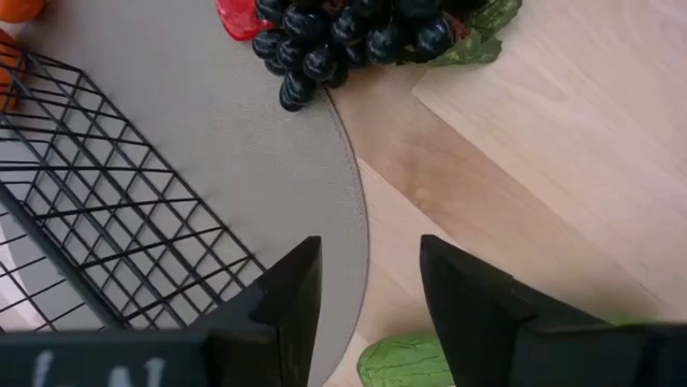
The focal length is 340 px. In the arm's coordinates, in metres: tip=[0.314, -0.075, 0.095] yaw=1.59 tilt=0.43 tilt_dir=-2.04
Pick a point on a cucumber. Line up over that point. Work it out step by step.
Cucumber: at (402, 361)
Going straight down, the gripper lands at: (422, 196)
Gap right in the image ≈ -0.001 m
Gap up in the image ≈ -0.086 m
Image right, in the arm's axes = (cos(yaw), sin(yaw)) = (cos(1.59), sin(1.59)) = (-0.019, 1.000)
Image up, in the arm's axes = (-sin(yaw), cos(yaw)) = (-1.000, -0.019)
Move = gap right * image right + gap up * image up = -0.001 * (-0.019, 1.000) + (-0.086) * (-1.000, -0.019) = (0.086, 0.001) m
New position = tip + move = (0.314, -0.075) + (0.086, 0.001) = (0.400, -0.074) m
Distance to move = sqrt(0.086^2 + 0.001^2) = 0.086 m
Lined up to begin with (within 0.02 m)? 0.086 >= 0.02, so no
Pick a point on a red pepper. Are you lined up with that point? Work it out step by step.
Red pepper: at (242, 23)
Going straight down, the gripper lands at: (422, 196)
Gap right in the image ≈ -0.105 m
Gap up in the image ≈ 0.103 m
Image right, in the arm's axes = (cos(yaw), sin(yaw)) = (cos(1.59), sin(1.59)) = (-0.019, 1.000)
Image up, in the arm's axes = (-sin(yaw), cos(yaw)) = (-1.000, -0.019)
Move = gap right * image right + gap up * image up = -0.105 * (-0.019, 1.000) + 0.103 * (-1.000, -0.019) = (-0.101, -0.107) m
New position = tip + move = (0.314, -0.075) + (-0.101, -0.107) = (0.213, -0.182) m
Distance to move = sqrt((-0.101)^2 + (-0.107)^2) = 0.147 m
Lined up (within 0.02 m)? 0.147 >= 0.02, so no
